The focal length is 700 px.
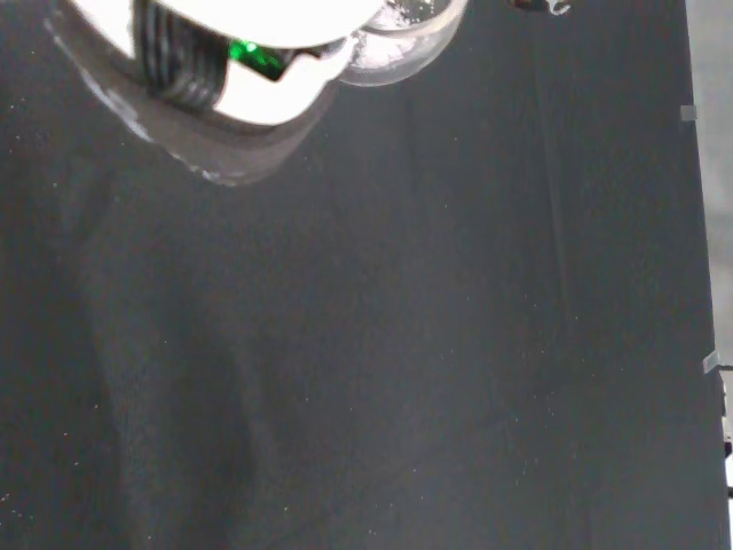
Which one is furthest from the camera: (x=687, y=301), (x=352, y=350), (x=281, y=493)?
(x=687, y=301)

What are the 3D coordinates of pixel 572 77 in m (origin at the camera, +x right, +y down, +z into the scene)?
(0.179, -0.176, 0.624)

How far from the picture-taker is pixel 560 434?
61.3cm

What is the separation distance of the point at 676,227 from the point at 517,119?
0.31 metres

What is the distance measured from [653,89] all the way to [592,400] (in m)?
0.33

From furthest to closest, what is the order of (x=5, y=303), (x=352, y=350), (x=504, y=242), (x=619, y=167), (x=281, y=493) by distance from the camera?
(x=619, y=167)
(x=504, y=242)
(x=352, y=350)
(x=281, y=493)
(x=5, y=303)

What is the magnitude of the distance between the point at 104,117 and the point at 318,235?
14.1cm

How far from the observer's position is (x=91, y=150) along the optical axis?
13.03 inches

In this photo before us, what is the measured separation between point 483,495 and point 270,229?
0.915 ft

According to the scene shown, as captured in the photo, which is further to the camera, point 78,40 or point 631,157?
point 631,157

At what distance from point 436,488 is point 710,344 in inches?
19.52

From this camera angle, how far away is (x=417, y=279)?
1.595 ft

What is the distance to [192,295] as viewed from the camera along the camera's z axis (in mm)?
367

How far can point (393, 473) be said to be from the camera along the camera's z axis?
471 mm

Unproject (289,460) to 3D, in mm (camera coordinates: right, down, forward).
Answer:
(-47, 108, 410)

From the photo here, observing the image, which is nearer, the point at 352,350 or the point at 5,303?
the point at 5,303

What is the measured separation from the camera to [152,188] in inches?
13.85

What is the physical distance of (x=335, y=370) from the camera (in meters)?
0.43

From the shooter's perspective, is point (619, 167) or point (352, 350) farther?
point (619, 167)

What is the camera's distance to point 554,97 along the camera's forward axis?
60.7cm

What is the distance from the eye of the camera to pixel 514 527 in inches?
22.30

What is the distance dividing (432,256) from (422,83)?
0.398ft

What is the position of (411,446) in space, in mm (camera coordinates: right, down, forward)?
(29, 118, 483)
